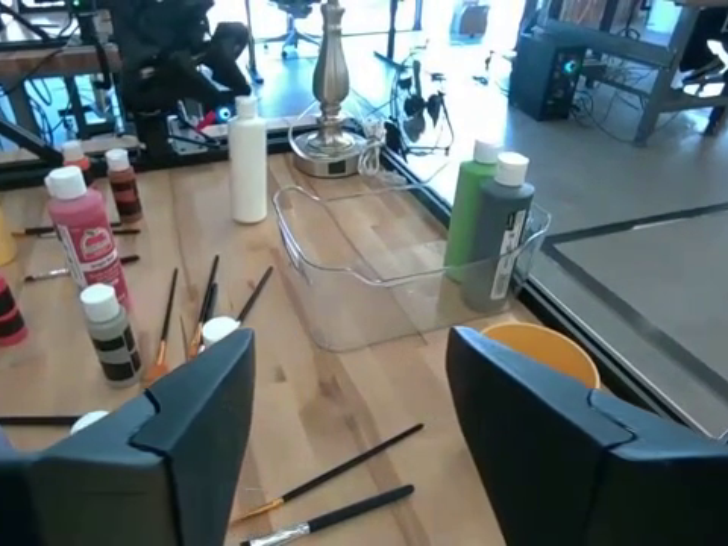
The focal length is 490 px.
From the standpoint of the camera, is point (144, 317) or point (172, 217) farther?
point (172, 217)

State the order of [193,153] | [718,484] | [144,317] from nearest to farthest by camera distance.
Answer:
[718,484], [144,317], [193,153]

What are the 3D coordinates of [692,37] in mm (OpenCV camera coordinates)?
(1965, -1420, 3139)

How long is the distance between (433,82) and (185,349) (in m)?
3.410

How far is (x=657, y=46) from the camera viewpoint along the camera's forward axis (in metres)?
3.028

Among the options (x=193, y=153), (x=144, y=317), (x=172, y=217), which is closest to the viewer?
(x=144, y=317)

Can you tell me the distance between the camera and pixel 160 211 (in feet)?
2.269

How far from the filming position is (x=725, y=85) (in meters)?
3.380

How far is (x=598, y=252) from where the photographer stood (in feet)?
7.234

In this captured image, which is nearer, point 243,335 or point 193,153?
point 243,335

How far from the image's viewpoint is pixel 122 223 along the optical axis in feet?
2.156

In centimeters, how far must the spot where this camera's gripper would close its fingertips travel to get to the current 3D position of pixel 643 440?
5.8

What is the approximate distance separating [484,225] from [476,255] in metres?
0.037

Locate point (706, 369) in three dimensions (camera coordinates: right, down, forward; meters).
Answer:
(1.085, 0.307, 1.674)

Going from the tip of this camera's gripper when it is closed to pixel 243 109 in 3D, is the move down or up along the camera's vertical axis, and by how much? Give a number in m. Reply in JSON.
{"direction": "up", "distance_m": 0.219}

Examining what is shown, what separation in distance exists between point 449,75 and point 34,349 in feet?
14.443

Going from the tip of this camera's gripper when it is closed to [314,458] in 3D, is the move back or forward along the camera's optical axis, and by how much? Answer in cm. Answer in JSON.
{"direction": "forward", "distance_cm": 27.7}

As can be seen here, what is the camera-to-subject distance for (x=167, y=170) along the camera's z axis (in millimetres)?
810

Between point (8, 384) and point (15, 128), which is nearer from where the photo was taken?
point (8, 384)

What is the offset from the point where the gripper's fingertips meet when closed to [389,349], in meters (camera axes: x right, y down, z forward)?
(0.024, 0.057, 0.381)

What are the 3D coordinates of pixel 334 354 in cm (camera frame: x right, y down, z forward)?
(-3.0, 7.9, 48.1)

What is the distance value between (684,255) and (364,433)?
7.421 feet

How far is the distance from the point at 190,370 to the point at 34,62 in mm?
1884

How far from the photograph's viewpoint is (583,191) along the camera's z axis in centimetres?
267.8

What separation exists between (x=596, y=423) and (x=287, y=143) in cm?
86.5

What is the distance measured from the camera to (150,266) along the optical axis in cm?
58.3

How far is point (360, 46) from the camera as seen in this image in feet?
15.331
